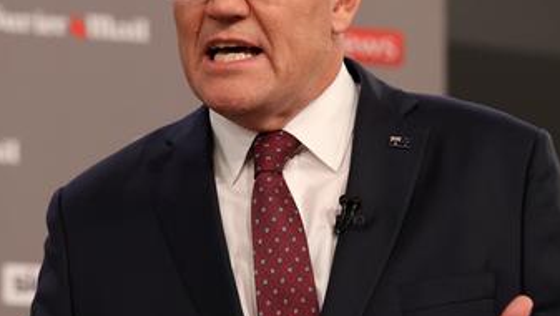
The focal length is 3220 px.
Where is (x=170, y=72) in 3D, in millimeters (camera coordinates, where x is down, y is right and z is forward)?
(-251, -322, 9455)

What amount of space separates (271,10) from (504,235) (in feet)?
1.76

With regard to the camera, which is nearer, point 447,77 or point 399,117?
point 399,117

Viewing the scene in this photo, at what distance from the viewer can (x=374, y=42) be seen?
9.76m

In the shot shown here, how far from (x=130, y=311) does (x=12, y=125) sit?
14.8ft

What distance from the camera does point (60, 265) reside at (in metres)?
4.95

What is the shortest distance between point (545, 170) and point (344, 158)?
364mm

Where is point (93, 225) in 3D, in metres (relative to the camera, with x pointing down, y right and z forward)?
(0.10, -0.29, 4.96)

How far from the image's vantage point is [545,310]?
4.42 m

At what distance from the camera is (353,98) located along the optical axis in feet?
16.5

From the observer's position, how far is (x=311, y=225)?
4725mm

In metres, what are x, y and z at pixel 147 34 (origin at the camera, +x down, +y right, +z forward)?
(-0.36, -0.39, 9.43)

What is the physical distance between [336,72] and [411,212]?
49 centimetres

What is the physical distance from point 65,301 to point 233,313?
1.44 ft

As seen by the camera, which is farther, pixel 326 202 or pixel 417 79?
pixel 417 79

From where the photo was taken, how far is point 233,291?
4571 millimetres

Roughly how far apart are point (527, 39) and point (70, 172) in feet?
6.07

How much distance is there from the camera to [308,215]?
4745 millimetres

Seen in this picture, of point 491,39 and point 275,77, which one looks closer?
point 275,77

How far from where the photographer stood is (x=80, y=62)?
30.6 ft

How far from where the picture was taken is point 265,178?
4802 millimetres
